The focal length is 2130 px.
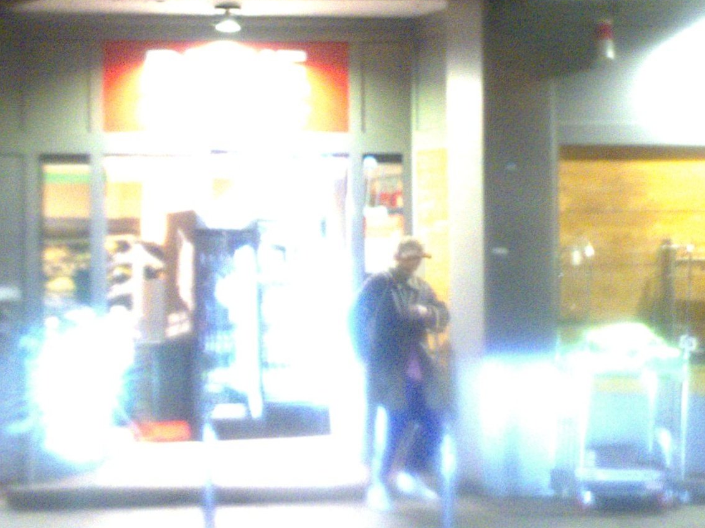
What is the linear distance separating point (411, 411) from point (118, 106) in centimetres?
337

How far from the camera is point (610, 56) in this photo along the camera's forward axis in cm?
1477

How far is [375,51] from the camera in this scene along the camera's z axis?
15685mm

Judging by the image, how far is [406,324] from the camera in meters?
13.9

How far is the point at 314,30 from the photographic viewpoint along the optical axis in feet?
51.2

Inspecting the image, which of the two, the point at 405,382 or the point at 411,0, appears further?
the point at 411,0

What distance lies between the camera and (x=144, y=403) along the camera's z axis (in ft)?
51.1

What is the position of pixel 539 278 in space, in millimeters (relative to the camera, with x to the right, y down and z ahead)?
(1278, 102, 14622)

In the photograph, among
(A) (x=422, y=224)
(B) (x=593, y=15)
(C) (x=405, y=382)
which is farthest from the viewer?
(A) (x=422, y=224)

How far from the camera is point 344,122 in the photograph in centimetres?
1569

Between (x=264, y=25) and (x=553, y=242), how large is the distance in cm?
273

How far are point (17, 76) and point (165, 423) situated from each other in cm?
368

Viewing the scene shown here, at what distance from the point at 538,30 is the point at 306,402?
16.6 ft

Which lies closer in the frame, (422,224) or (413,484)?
(413,484)

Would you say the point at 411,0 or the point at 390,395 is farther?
the point at 411,0

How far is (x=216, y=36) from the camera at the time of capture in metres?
15.6

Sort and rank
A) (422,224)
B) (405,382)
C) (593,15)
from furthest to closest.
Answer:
(422,224) > (593,15) > (405,382)

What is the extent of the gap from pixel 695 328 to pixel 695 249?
531 millimetres

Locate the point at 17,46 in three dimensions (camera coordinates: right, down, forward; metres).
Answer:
(-2.42, -1.56, 15.49)

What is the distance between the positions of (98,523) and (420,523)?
2.10m

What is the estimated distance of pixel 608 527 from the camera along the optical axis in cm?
1420

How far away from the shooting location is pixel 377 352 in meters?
13.9

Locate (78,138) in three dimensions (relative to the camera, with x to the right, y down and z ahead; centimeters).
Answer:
(-199, -91, 1552)
